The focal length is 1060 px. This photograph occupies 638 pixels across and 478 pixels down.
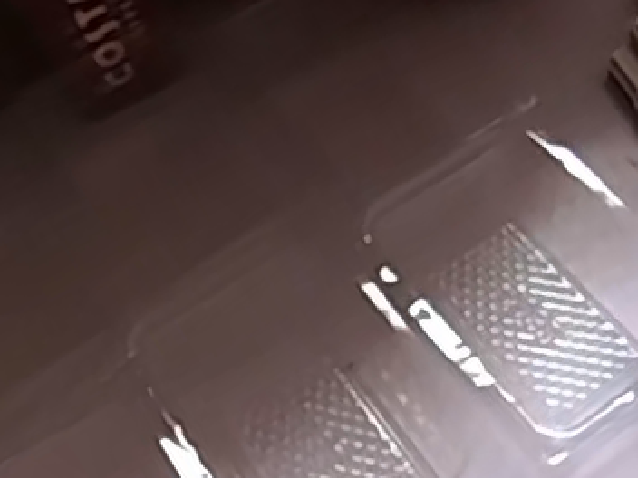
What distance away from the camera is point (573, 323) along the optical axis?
394 millimetres

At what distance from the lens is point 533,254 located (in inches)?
16.28

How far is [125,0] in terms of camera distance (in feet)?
1.51

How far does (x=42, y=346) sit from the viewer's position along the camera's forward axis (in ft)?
1.40

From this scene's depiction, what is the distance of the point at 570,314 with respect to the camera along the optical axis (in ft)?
1.30

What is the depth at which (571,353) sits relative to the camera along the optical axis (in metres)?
0.39

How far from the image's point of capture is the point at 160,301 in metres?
0.43

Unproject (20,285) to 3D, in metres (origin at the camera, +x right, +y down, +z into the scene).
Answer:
(-0.113, 0.018, 0.432)

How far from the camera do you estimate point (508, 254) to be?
41.6 cm

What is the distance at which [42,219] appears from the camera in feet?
1.46

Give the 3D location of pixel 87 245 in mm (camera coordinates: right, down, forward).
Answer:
(-90, 3, 441)

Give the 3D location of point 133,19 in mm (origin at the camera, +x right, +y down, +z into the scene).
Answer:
(-76, -92, 467)
